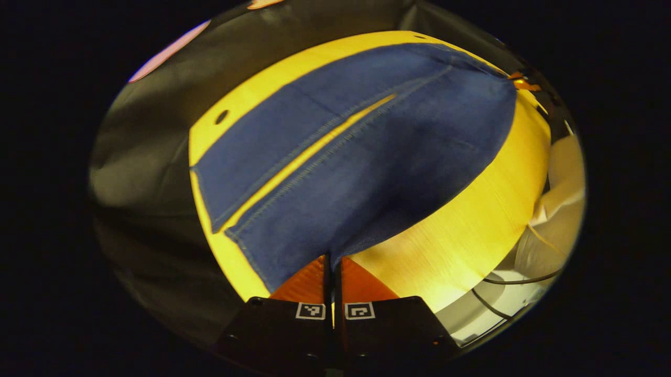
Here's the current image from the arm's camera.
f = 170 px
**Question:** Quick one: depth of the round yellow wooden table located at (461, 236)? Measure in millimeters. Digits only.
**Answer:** 160

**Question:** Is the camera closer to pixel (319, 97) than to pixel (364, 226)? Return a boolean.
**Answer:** false

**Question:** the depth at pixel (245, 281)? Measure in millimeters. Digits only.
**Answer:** 201

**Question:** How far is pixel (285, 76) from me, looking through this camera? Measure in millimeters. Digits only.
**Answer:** 295

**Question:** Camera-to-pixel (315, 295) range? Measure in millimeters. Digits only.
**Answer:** 80

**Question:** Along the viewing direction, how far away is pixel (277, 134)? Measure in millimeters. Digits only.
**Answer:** 240

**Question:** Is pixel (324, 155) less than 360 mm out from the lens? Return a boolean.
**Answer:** true

